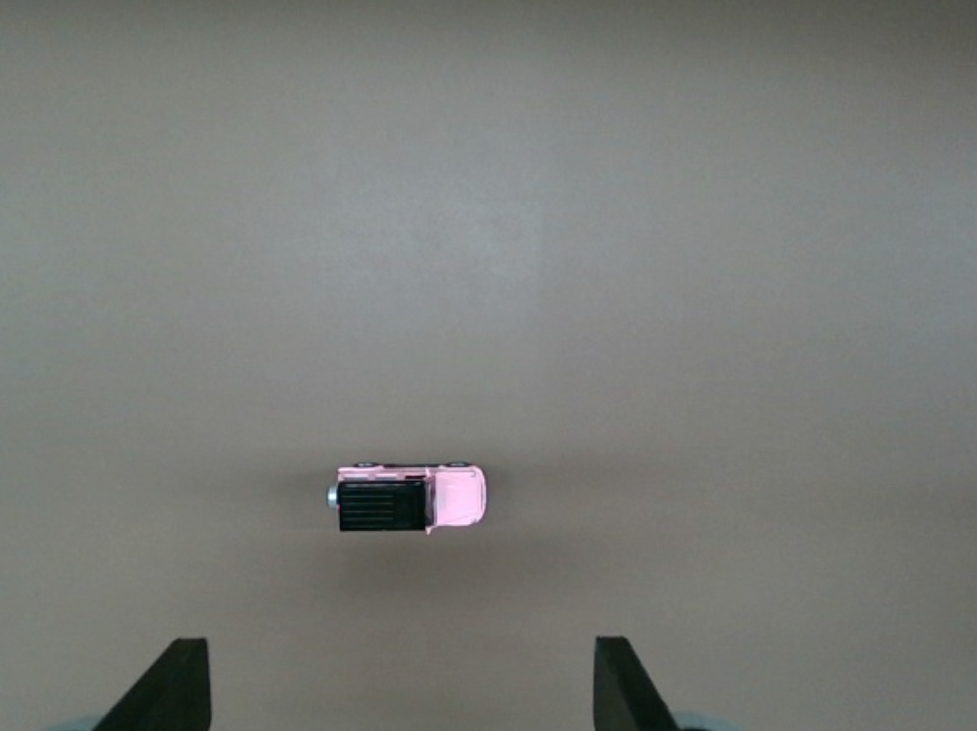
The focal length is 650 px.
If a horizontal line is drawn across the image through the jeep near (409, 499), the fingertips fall below it.
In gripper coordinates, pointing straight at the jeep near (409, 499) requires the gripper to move down.
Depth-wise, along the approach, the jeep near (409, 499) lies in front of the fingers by 0.358 m.
